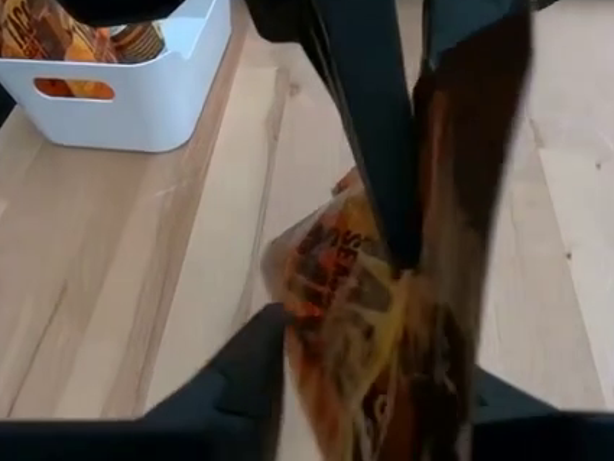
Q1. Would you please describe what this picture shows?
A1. A dark gripper is at a shiny orange packet above a pale wooden surface, with a white container holding more orange packaging at the upper left.

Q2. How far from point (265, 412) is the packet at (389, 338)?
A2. ~30 mm

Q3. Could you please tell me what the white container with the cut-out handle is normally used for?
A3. It is normally used for storing and carrying small items.

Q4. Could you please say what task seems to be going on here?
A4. The gripper seems to be picking up or moving a shiny orange packet over a wooden surface.

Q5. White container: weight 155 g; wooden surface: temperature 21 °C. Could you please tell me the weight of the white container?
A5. The white container weighs 155 g.

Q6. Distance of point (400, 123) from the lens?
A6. ~76 mm

